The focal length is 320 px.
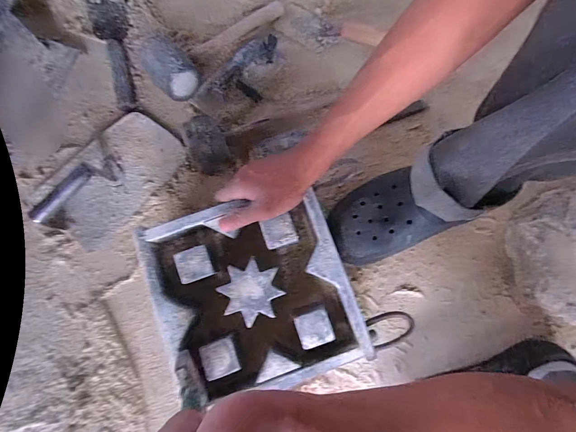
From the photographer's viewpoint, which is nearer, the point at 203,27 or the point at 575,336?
the point at 575,336

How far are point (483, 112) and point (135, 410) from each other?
598 millimetres

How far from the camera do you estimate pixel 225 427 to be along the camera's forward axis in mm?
173

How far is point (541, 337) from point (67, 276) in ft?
2.451

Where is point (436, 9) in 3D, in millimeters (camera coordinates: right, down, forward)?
(124, -173, 264)

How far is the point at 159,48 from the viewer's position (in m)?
0.514

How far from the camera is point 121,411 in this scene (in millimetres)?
467

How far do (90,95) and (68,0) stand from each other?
0.615 feet

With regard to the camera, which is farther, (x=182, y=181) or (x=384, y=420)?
(x=182, y=181)

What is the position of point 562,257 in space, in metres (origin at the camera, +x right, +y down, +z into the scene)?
(0.389, 0.059, 0.448)

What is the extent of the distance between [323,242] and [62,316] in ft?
1.399

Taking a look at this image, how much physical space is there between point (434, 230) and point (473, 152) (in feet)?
0.618

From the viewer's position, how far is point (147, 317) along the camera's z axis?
498 mm

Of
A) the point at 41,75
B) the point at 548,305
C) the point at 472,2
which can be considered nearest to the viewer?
the point at 472,2

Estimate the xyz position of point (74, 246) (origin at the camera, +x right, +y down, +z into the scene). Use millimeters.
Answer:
(-342, 49, 507)

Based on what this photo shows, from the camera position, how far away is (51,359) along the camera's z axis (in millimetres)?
481

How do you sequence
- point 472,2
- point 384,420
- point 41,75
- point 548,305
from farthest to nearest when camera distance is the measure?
point 41,75 > point 548,305 > point 472,2 > point 384,420

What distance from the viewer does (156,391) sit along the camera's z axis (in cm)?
47.7

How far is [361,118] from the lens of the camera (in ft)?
1.060

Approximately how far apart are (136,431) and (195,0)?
74.6 centimetres

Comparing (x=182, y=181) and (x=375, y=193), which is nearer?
(x=375, y=193)

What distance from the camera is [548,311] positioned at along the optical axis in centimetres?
48.6

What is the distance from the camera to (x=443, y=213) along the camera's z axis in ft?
1.277
